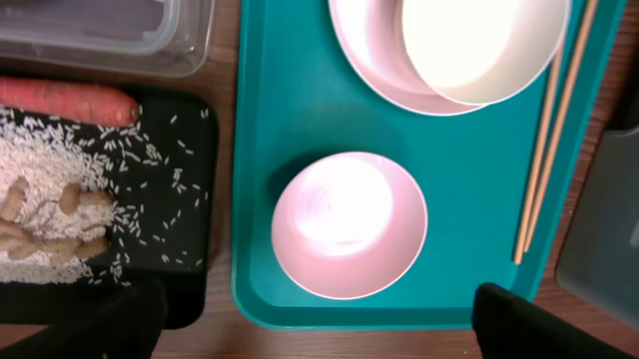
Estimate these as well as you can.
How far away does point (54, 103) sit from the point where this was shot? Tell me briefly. Point (54, 103) sits 8.5 inches from the camera.
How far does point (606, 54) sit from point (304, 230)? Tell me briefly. The distance from point (304, 230) to point (606, 54) is 11.6 inches.
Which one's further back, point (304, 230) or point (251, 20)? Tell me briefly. Ranking point (304, 230) and point (251, 20) by depth, the farther comes out as point (304, 230).
